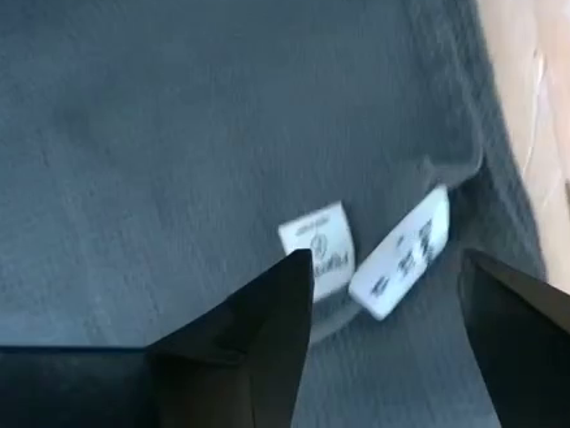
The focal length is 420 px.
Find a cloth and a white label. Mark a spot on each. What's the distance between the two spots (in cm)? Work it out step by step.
Cloth: pixel (167, 100), depth ≈ 16.8 cm
White label: pixel (318, 232), depth ≈ 16.3 cm
Difference across the image ≈ 8.0 cm
Depth difference = 16.8 − 16.3 = 0.5 cm
Total distance = √(difference across the image² + depth difference²) = √(8.0² + 0.5²) = 8.0 cm
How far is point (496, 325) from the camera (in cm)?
8.2
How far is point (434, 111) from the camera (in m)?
0.16
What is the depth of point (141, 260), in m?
0.17
